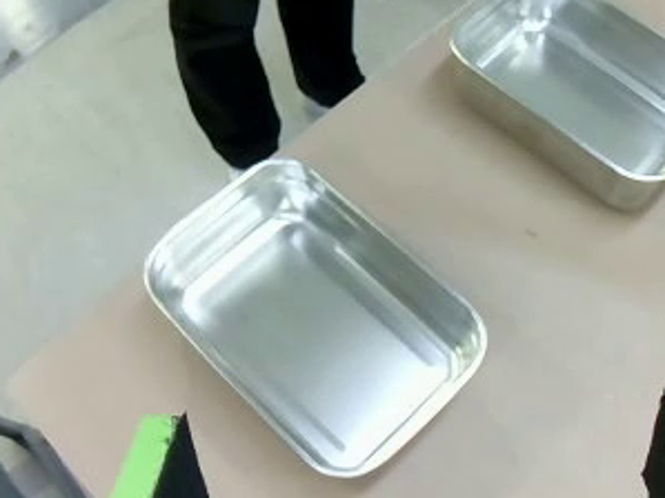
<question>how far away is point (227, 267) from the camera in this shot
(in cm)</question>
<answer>About 51.8 cm from the camera.</answer>
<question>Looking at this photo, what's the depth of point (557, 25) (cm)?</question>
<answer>Somewhere near 59.1 cm.</answer>
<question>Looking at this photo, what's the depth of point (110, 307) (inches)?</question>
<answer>Roughly 20.3 in from the viewpoint.</answer>
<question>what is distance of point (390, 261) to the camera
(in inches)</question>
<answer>Its depth is about 19.0 in.</answer>
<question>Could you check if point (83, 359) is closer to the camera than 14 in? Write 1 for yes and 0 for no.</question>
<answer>0</answer>
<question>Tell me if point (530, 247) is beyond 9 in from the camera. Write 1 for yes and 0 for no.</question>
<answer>1</answer>
